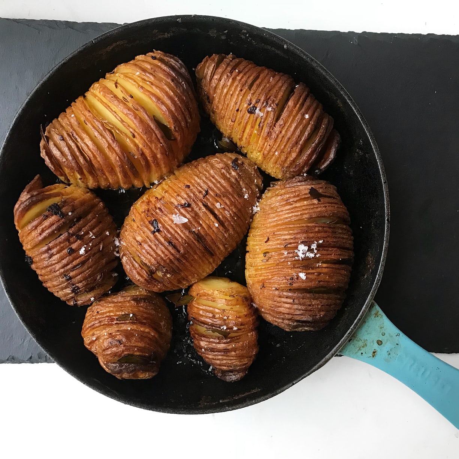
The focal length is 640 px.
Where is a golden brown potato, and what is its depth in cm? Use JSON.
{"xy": [125, 126], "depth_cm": 42.3}
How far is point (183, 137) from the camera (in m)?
0.441
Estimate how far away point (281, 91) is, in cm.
44.0
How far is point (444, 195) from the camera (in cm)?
50.6
